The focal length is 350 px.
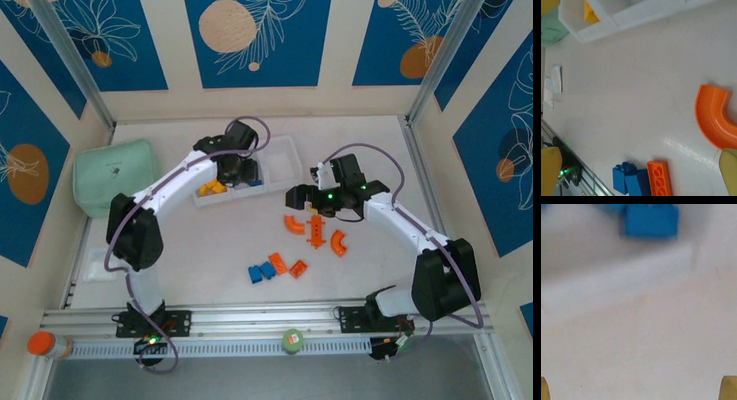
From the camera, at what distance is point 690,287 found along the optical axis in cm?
24.5

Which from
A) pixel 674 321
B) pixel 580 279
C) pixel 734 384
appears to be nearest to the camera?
pixel 734 384

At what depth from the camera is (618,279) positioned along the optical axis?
19.2cm

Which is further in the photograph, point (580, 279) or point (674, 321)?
point (674, 321)

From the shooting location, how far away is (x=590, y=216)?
0.728 feet

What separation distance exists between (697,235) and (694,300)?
0.066 meters

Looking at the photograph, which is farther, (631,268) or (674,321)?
(674,321)

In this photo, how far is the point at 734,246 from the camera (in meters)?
0.198

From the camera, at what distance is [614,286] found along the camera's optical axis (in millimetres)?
195

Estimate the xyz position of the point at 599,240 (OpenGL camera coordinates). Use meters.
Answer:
(-0.026, 0.041, -0.225)

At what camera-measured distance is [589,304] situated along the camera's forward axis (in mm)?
200

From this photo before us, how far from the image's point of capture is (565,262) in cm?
22.3

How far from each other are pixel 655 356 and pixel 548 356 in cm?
7.3

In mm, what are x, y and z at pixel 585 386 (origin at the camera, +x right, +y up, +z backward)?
(-37, -57, -241)

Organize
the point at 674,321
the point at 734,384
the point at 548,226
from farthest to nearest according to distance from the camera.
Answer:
1. the point at 674,321
2. the point at 548,226
3. the point at 734,384

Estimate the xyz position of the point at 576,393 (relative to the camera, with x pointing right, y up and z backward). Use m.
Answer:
(-0.043, -0.061, -0.240)

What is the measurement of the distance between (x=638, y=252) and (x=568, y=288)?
0.063 m

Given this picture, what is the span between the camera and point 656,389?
9.85 inches

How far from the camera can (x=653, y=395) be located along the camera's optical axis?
0.250 metres

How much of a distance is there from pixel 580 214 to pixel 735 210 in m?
0.101

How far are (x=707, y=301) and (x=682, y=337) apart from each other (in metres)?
0.031

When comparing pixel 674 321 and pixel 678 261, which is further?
pixel 674 321

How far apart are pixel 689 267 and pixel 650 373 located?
8.6 centimetres
